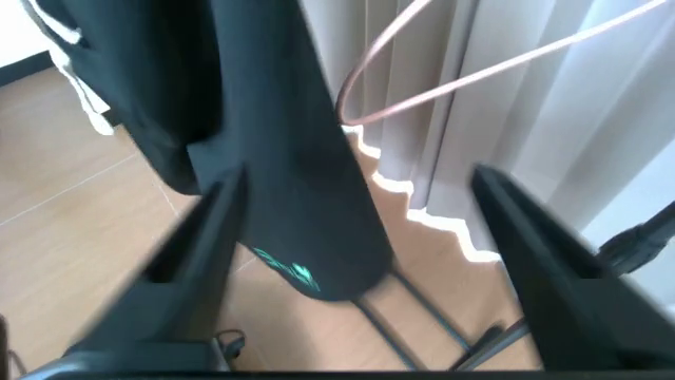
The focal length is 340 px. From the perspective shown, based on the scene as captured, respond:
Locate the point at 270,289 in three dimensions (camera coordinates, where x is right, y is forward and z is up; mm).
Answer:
(-213, 1097, -322)

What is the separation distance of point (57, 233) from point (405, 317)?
4.203 ft

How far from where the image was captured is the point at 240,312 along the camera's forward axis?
1053mm

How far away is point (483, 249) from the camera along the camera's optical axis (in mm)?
1150

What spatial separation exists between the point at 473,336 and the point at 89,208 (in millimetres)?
1446

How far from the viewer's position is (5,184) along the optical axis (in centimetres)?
137.7

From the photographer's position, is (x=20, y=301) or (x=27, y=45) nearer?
(x=20, y=301)

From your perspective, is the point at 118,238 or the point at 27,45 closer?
the point at 118,238

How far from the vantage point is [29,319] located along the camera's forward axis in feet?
3.435

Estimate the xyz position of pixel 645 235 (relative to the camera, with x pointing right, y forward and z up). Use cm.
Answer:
(27.5, 29.6, -4.0)

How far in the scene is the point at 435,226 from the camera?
1222mm

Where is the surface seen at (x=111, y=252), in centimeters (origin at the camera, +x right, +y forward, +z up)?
(-79.4, 117.9, -22.0)

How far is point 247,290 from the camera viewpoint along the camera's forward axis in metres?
1.094

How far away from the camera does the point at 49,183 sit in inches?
54.21

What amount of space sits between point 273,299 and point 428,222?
607 mm

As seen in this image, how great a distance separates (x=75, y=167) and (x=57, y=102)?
52.0cm

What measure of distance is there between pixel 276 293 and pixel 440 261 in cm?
55.4

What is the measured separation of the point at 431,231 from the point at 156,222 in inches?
39.83

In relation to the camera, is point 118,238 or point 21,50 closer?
point 118,238

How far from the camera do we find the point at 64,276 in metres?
1.130

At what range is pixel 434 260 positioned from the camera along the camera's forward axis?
1.146m
